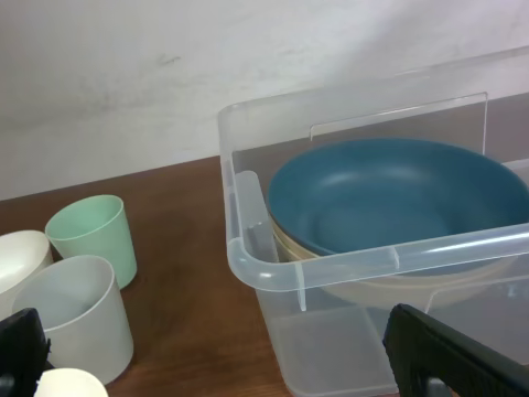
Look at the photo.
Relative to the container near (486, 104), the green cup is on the left in the image.
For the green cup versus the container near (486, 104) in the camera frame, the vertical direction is down.
